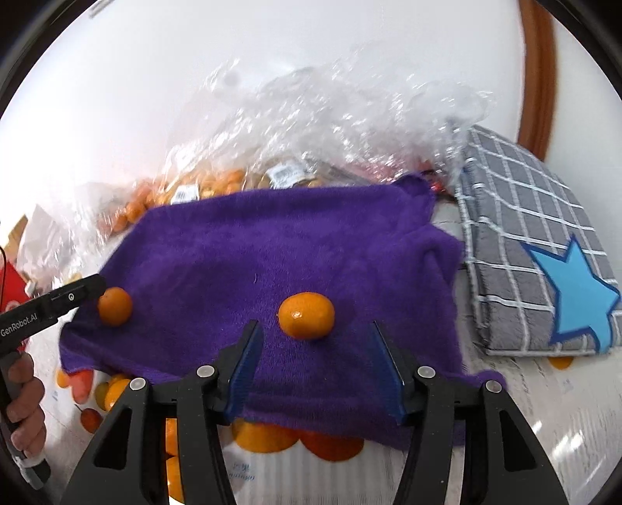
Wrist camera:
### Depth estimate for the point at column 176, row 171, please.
About 323 millimeters.

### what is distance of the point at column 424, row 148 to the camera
About 229 millimeters.

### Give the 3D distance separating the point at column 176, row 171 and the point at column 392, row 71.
About 342 millimeters.

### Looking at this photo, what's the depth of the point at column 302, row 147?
About 274 millimeters.

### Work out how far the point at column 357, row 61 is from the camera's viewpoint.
About 164 millimeters.

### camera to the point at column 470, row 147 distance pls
About 221 millimeters.

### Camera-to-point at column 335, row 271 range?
About 202 millimeters.

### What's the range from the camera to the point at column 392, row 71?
About 174 millimeters.

